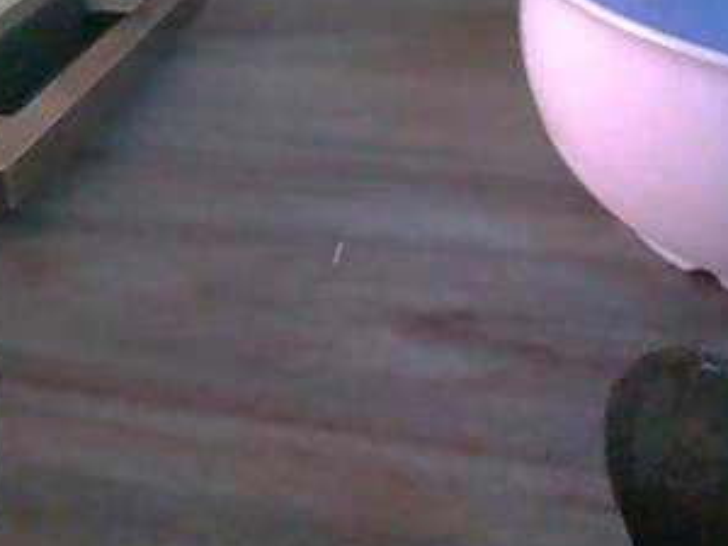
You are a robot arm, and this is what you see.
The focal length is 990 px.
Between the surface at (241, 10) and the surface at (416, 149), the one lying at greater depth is the surface at (241, 10).
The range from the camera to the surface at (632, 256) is 0.245 meters.
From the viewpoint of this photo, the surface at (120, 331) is 0.210 meters away.
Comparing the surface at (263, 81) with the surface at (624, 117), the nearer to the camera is the surface at (624, 117).
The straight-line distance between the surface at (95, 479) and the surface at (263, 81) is 0.169 meters.
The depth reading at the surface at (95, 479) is 0.176 meters.
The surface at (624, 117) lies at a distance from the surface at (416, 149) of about 0.087 meters.
